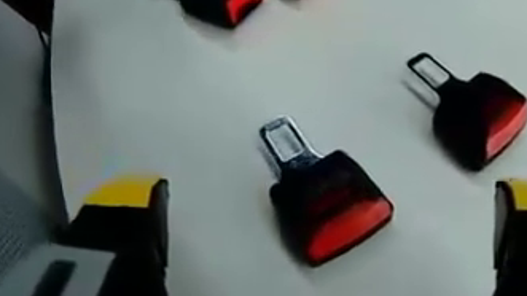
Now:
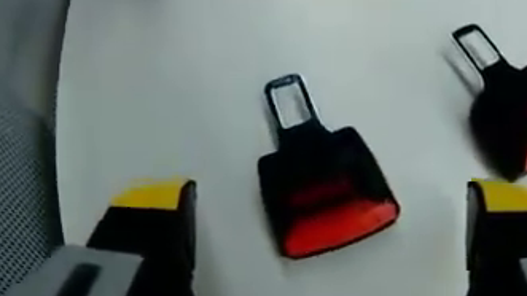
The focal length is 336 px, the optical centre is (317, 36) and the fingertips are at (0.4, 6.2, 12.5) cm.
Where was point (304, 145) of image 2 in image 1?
[303, 172]
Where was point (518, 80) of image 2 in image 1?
[467, 91]
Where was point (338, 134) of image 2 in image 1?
[329, 158]
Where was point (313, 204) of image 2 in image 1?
[322, 216]
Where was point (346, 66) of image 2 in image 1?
[322, 103]
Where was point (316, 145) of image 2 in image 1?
[313, 170]
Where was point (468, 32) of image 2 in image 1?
[420, 60]
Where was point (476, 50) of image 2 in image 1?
[429, 73]
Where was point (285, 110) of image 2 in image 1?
[281, 147]
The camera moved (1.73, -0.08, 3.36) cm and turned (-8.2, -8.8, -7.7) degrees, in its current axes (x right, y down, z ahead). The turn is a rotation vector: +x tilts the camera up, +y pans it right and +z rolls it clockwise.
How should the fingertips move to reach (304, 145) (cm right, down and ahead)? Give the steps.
In image 1: (303, 172)
Lens distortion: small
Without the rotation = (303, 172) rotated by (8.2, 8.8, 7.7) degrees = (340, 119)
Parallax in x = 340 - 304 = 36 px
Pixels from centre = 340 - 317 = 23 px
Depth = (focal length * move right - pixels from centre * move ahead) / parallax = (336 * 1.73 - 23 * 3.36) / 36 = (581.28 - 77.28) / 36 = 504 / 36 = 14.0 cm
Right of the camera: about -0.6 cm
Down from the camera: about 4.7 cm
From the fingertips = (right, down, depth) - fingertips = (-0.6, 4.7, 14.0) - (0.4, 6.2, 12.5) = (-1.0, -1.5, 1.5) cm
Would closing now pinch that exact spot? maybe
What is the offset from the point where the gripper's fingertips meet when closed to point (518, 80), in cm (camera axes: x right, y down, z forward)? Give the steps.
In image 1: (467, 91)
Lens distortion: too large to triangulate
Depth: about 14.2 cm
Right of the camera: about 9.8 cm
Down from the camera: about 2.2 cm
From the fingertips = (right, down, depth) - fingertips = (9.8, 2.2, 14.2) - (0.4, 6.2, 12.5) = (9.4, -4.0, 1.7) cm
Would closing now pinch that exact spot? no
